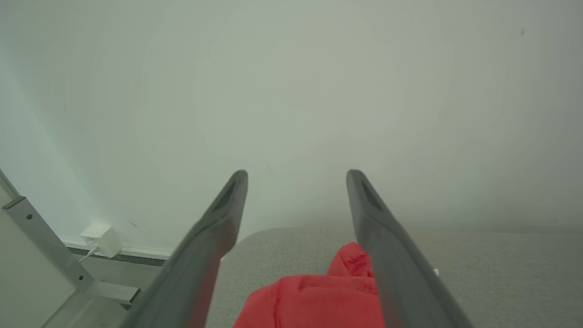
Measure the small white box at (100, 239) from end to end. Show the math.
True span ≈ 12.0 cm
Edge pixels: (90, 225), (113, 255)
Apparent span = √((113 - 90)² + (255 - 225)²) = 38 px
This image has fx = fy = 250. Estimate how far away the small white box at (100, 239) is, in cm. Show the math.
Distance from the camera = focal length · true span / apparent span = 250 · 12.0 / 38 = 78.9 cm
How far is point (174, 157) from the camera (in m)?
0.553
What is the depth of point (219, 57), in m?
0.426
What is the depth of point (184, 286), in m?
0.061
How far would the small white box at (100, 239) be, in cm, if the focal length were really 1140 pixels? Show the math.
Distance from the camera = focal length · true span / apparent span = 1140 · 12.0 / 38 = 360.0 cm
